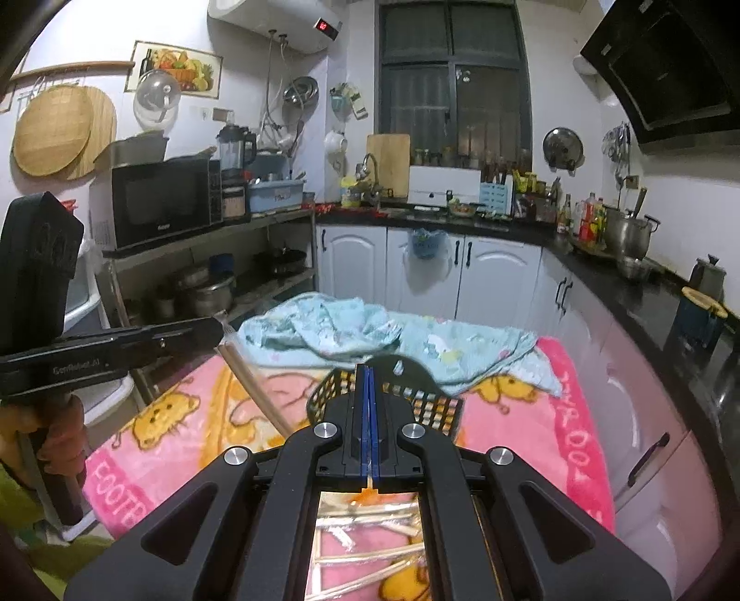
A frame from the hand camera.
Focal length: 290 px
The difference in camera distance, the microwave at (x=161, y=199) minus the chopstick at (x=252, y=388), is 522 millimetres.
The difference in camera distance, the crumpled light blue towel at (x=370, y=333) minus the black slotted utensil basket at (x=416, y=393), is 255 millimetres.
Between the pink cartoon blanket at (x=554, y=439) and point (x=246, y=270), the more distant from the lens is point (x=246, y=270).
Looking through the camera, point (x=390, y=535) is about 250 millimetres away.
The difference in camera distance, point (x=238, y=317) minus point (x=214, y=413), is 731 millimetres.
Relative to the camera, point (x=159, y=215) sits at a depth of 709 millimetres.
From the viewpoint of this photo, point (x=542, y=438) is 360 millimetres away.
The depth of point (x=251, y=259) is 1619 millimetres.
